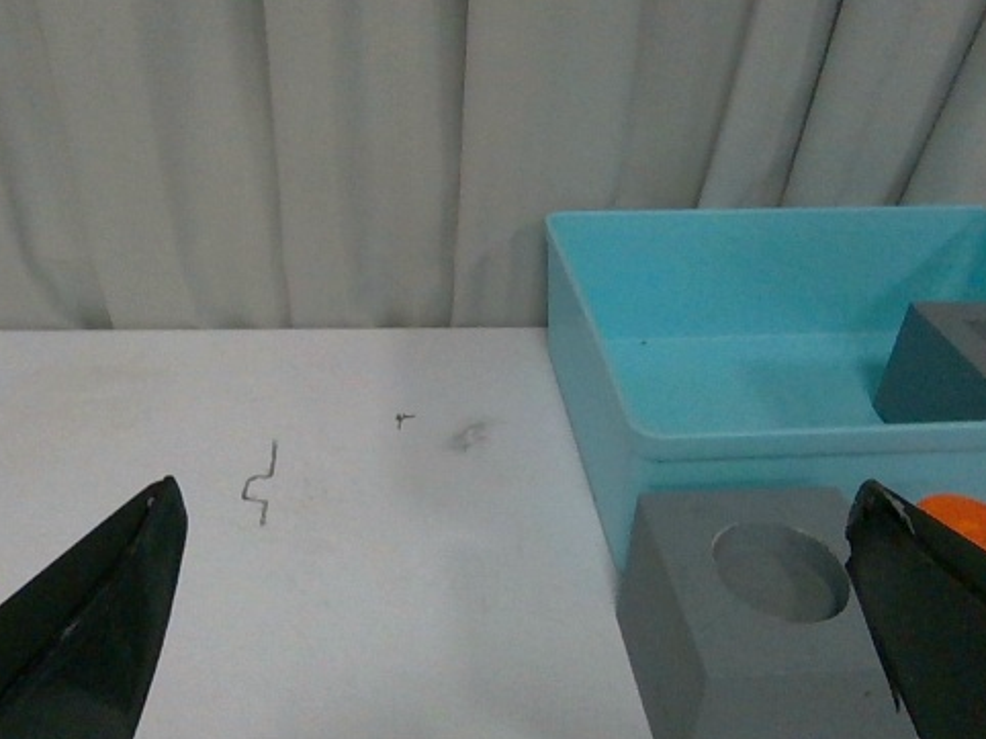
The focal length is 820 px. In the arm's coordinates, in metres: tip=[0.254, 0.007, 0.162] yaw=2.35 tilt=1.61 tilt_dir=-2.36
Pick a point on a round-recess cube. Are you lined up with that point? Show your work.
Round-recess cube: pixel (764, 662)
Going straight down, the gripper lands: below the image
Error right in the image: about 0.114 m
Error up in the image: about 0.114 m
Image right, in the arm's axes = (cos(yaw), sin(yaw)) = (cos(2.35), sin(2.35)) = (-0.703, 0.711)
Image up, in the arm's axes = (-sin(yaw), cos(yaw)) = (-0.711, -0.703)
Move = error right * image right + error up * image up = 0.114 * (-0.703, 0.711) + 0.114 * (-0.711, -0.703) = (-0.161, 0.001) m
New position = tip + move = (0.254, 0.007) + (-0.161, 0.001) = (0.093, 0.008) m
Length of the move = sqrt((-0.161)^2 + 0.001^2) = 0.161 m
Lined up (within 0.02 m)? 0.161 >= 0.02, so no
